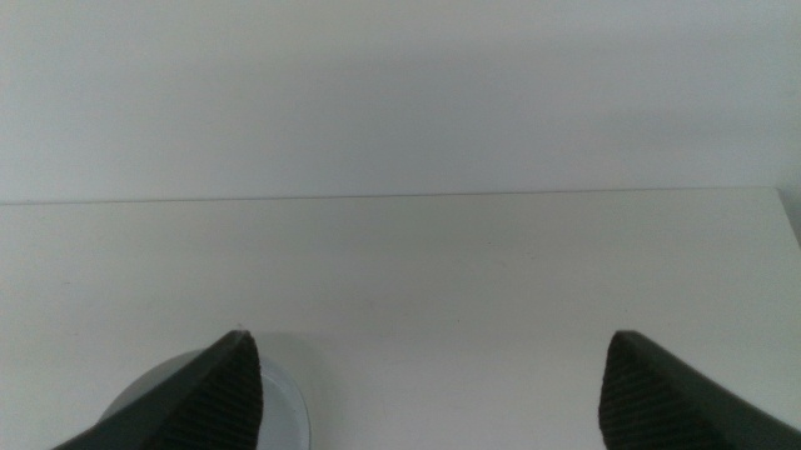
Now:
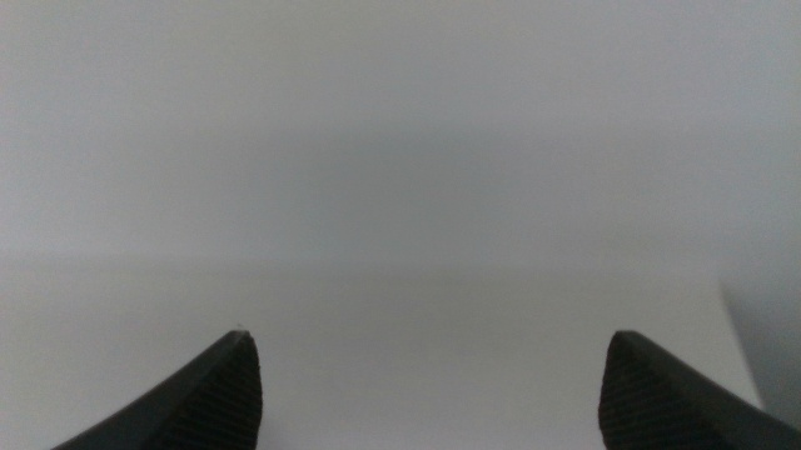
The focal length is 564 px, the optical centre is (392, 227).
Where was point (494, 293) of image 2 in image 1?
[536, 212]
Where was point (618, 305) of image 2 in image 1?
[671, 218]
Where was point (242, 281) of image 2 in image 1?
[273, 214]
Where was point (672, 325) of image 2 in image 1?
[730, 236]
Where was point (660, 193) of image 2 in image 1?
[721, 93]
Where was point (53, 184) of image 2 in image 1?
[70, 127]
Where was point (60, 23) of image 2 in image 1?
out of view
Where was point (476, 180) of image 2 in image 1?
[513, 93]
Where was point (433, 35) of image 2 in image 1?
out of view
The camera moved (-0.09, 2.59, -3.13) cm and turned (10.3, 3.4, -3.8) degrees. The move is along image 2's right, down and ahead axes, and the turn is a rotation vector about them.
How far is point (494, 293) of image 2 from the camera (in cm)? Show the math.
Same point in image 1: (536, 212)
Lens distortion: small
With the camera's turn undone = (536, 212) rotated by (-10.3, -3.4, 3.8) degrees = (500, 322)
Shift in y = 322 - 293 = 29 px
Pixels from centre = 322 - 227 = 95 px
Depth = (focal length * move down - pixels from centre * move ahead) / shift = (564 * 2.59 - 95 * (-3.13)) / 29 = (1460.76 - (-297.35)) / 29 = 1758.11 / 29 = 60.6 cm
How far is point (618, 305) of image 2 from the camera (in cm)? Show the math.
Same point in image 1: (671, 218)
Lens distortion: small
With the camera's turn undone = (671, 218) rotated by (-10.3, -3.4, 3.8) degrees = (631, 336)
Shift in y = 336 - 305 = 31 px
Pixels from centre = 336 - 227 = 109 px
Depth = (focal length * move down - pixels from centre * move ahead) / shift = (564 * 2.59 - 109 * (-3.13)) / 31 = (1460.76 - (-341.17)) / 31 = 1801.93 / 31 = 58.1 cm
